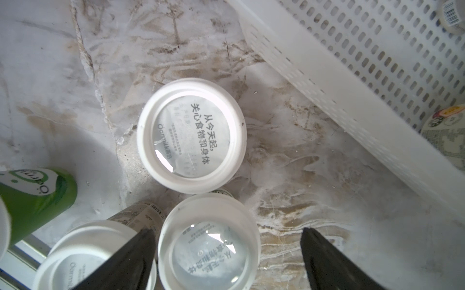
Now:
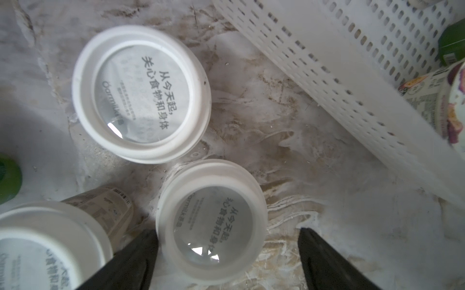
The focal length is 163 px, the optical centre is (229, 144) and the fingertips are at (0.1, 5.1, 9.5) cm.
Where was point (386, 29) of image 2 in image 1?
[420, 55]
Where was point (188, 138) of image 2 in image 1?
[228, 175]
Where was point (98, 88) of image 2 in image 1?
[155, 130]
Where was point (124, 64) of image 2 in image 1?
[176, 110]
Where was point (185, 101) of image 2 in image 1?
[225, 140]
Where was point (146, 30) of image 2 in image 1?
[196, 84]
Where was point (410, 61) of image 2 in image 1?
[447, 87]
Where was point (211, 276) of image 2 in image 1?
out of view
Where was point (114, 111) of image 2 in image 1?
[165, 147]
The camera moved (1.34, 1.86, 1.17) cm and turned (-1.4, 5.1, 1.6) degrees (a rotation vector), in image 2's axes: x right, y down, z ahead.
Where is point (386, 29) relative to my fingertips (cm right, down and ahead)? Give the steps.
Match in image 1: (420, 55)
Lens distortion: small
Without the rotation = (420, 55) rotated by (1.4, -5.1, -1.6) degrees = (389, 53)
Parallax in y = 53 - 29 = 24 px
Pixels from centre = 53 - 144 = -91 px
Depth = (focal length · move down - pixels from centre · move ahead) / parallax = (163 · 1.86 - (-91) · 1.17) / 24 = (303.18 - (-106.47)) / 24 = 409.65 / 24 = 17.1 cm
Right of the camera ≈ 16.6 cm
Down from the camera ≈ -11.4 cm
Offset = (right, down, depth) - fingertips = (16.6, -11.4, 17.1) - (0.1, 5.1, 9.5) = (16.5, -16.5, 7.6) cm
If I closed now, would that point be between the fingertips? no
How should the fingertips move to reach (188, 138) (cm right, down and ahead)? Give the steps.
Match in image 1: (228, 175)
Lens distortion: small, but non-square pixels can throw off triangulation
Depth by eye ≈ 9.0 cm
Right of the camera = (x - centre x) · depth / focal length = (188 - 229) · 9.0 / 163 = -2.3 cm
Down from the camera = (y - centre y) · depth / focal length = (138 - 144) · 9.0 / 163 = -0.3 cm
Offset = (right, down, depth) - fingertips = (-2.3, -0.3, 9.0) - (0.1, 5.1, 9.5) = (-2.4, -5.4, -0.5) cm
If I closed now, would that point be between the fingertips? no
